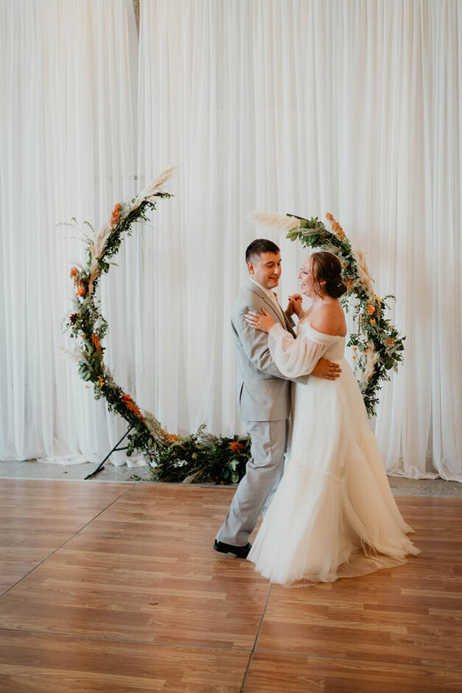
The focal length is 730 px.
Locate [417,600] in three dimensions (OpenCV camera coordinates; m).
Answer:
(0.83, 1.13, 3.25)

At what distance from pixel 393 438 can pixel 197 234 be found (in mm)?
2147

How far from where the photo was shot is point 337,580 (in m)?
3.48

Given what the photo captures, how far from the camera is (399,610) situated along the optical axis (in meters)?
3.15

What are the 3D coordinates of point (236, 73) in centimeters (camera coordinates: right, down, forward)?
(4, -208, 553)

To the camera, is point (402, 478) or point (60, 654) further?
point (402, 478)

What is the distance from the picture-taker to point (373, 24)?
5328mm

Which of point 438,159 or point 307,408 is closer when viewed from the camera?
point 307,408

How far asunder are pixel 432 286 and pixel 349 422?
2078 mm

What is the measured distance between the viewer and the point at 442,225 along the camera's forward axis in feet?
17.4

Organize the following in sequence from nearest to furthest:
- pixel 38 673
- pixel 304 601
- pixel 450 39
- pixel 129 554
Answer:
pixel 38 673
pixel 304 601
pixel 129 554
pixel 450 39

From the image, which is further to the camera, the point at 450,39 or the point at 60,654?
the point at 450,39

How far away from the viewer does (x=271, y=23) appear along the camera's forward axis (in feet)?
17.9

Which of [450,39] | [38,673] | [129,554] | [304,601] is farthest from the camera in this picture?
[450,39]

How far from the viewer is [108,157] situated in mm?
5789

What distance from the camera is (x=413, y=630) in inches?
117

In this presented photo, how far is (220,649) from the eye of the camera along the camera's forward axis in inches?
112

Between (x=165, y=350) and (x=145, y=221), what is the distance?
1021mm

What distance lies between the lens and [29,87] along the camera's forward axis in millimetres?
5874

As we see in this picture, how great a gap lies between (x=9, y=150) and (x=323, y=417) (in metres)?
3.78

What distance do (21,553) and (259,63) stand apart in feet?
12.6

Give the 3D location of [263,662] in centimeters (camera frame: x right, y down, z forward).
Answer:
(12, 117, 273)

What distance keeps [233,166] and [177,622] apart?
11.7 feet
